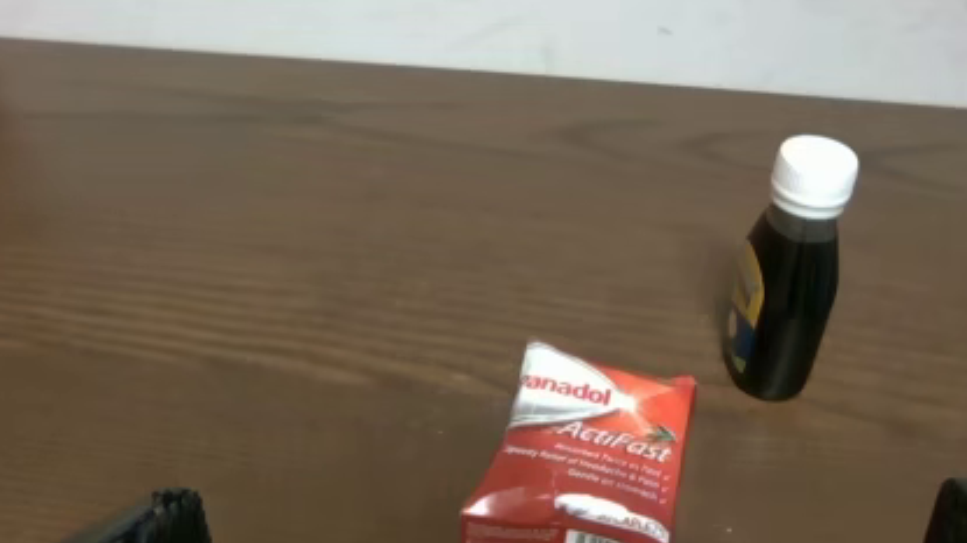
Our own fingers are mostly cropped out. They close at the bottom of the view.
the bottle L/R of the gripper:
Right
the red Panadol packet separation from fingertips:
15.4 centimetres
tool tip to the bottle along axis:
18.6 centimetres
